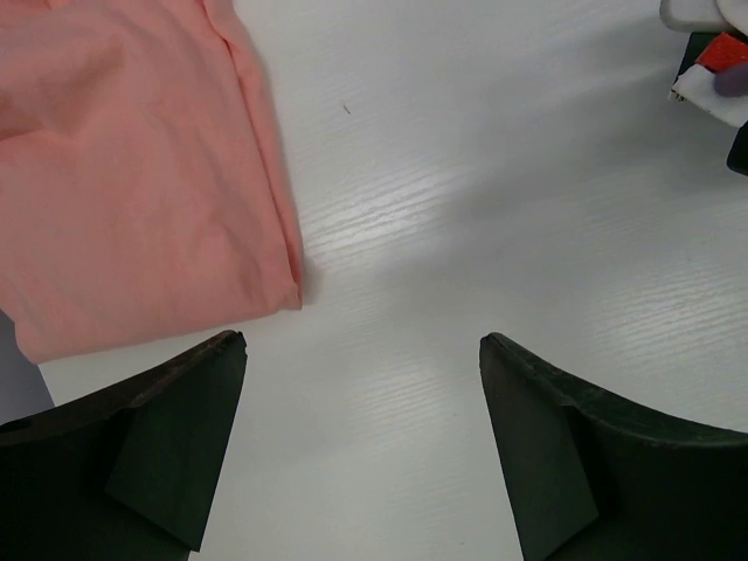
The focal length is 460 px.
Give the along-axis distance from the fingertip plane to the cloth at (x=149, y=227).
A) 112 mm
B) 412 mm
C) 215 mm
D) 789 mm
A
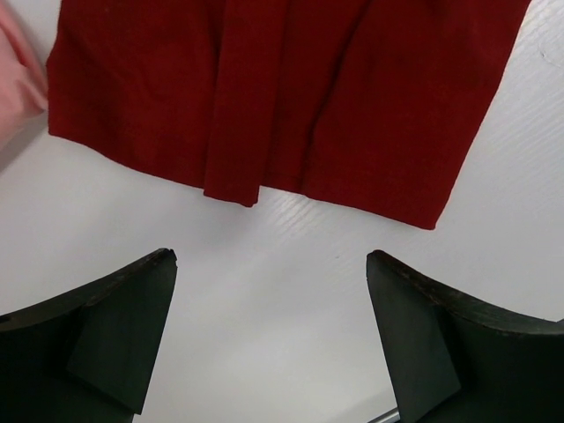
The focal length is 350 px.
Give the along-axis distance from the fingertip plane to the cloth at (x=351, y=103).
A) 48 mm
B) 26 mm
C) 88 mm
C
